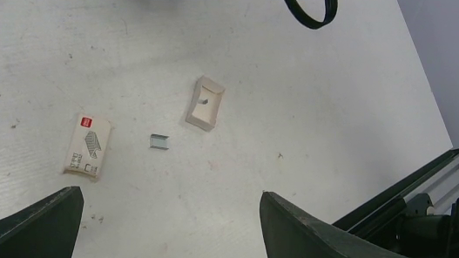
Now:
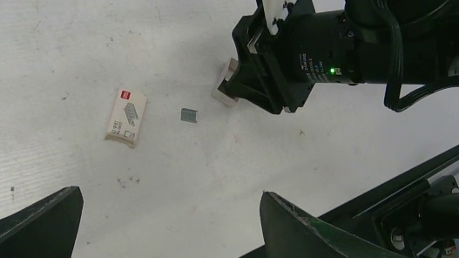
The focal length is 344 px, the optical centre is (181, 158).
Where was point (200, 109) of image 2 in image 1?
[172, 134]
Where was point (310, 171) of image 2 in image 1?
[289, 196]
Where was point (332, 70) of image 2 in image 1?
moved
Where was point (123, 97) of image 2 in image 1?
[83, 124]
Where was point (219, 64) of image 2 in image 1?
[193, 82]
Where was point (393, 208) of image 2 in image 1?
[372, 232]
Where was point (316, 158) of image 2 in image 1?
[295, 182]
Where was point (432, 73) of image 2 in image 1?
moved
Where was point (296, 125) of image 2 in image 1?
[274, 147]
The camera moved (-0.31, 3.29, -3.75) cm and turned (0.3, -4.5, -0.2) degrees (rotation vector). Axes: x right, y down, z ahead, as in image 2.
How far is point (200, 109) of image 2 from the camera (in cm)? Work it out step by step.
In image 1: (172, 134)
Lens distortion: small
With the camera's turn undone = (172, 134) rotated by (-0.3, 4.5, 0.2) degrees = (199, 136)
Parallax in y = 136 - 109 = 27 px
Pixels from centre = 136 - 158 = -22 px
Depth = (focal length · move down - pixels from centre · move ahead) / parallax = (344 · 3.29 - (-22) · (-3.75)) / 27 = (1131.76 - 82.5) / 27 = 1049.26 / 27 = 38.9 cm
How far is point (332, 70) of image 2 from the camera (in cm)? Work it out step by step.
In image 1: it moved, so can't triangulate
Estimated depth ≈ 26.3 cm
